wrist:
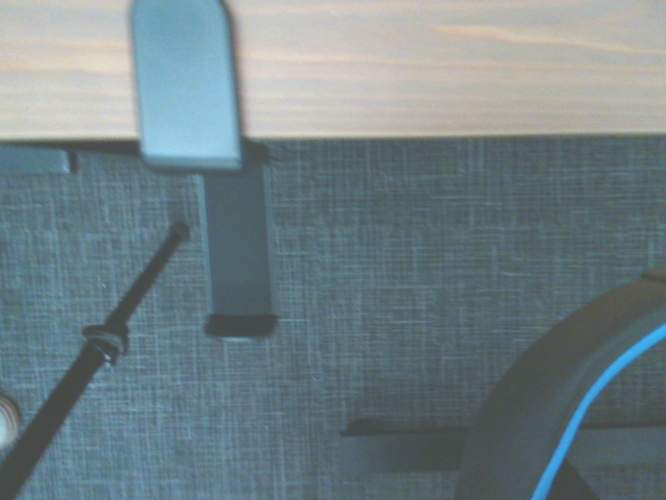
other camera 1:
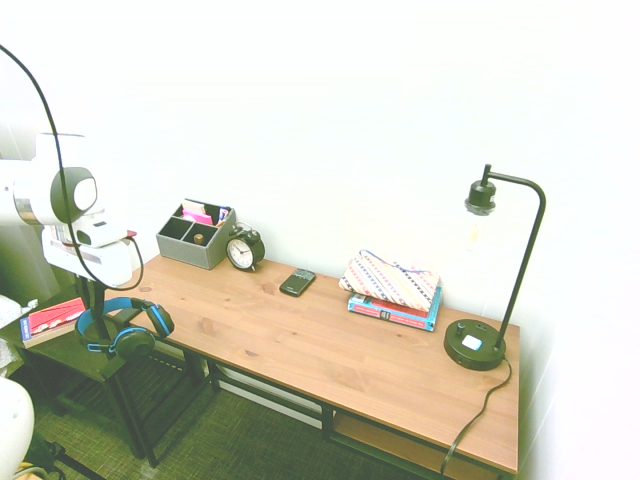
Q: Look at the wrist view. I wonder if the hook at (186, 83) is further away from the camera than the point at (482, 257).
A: no
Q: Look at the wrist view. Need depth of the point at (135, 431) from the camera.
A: 105 cm
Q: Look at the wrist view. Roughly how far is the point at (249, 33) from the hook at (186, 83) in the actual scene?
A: 3 cm
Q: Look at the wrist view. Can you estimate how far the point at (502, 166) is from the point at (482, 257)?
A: 15 cm
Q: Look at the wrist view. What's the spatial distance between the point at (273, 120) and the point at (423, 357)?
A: 85 cm
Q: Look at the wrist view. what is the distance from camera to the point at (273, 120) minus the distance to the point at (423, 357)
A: -80 cm
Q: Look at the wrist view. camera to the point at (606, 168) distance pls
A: 103 cm
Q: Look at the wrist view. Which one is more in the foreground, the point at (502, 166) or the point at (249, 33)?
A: the point at (249, 33)
